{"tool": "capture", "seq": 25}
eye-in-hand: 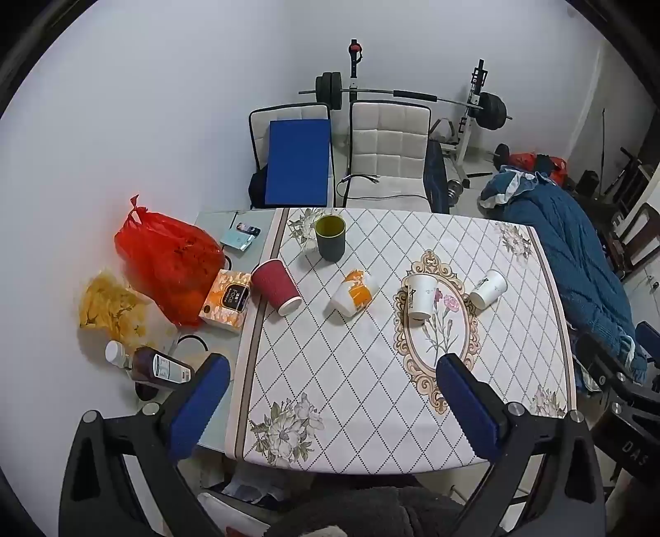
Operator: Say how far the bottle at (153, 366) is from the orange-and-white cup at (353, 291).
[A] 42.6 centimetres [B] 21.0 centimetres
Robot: A
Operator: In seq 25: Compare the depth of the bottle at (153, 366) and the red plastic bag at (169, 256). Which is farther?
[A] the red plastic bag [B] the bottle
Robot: A
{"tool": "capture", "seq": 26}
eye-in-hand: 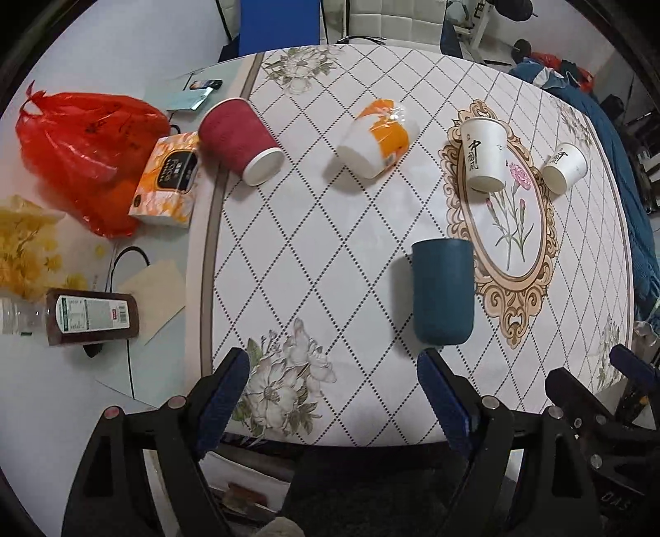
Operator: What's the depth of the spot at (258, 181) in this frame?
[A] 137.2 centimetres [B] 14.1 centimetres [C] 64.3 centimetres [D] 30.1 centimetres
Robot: D
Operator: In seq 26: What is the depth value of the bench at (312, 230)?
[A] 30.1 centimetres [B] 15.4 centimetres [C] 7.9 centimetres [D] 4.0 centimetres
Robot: A
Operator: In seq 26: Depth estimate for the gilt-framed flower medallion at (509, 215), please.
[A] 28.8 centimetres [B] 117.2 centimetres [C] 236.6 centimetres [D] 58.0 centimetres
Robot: A
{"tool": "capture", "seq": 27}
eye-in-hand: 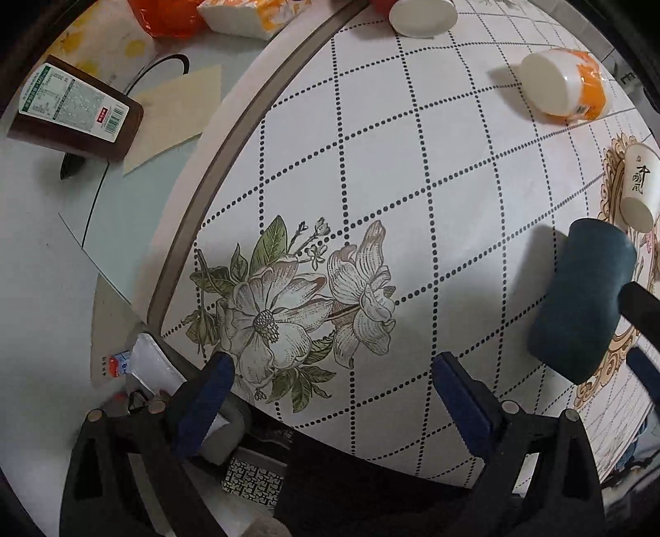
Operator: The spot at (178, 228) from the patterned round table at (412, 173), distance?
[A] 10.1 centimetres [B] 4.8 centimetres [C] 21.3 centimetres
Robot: C
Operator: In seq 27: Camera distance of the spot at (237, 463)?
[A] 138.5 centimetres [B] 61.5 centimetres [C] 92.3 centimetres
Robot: B
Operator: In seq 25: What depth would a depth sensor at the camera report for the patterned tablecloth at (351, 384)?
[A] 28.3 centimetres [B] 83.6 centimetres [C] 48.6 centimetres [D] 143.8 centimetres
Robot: C
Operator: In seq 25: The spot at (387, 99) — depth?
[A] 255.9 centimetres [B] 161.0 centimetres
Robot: B
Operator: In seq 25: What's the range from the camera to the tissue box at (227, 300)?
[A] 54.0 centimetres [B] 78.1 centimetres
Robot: A
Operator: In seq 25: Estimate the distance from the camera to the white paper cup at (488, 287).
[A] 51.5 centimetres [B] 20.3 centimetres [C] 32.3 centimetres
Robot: A
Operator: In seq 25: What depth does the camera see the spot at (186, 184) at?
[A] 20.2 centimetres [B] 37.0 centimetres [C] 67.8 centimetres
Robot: C
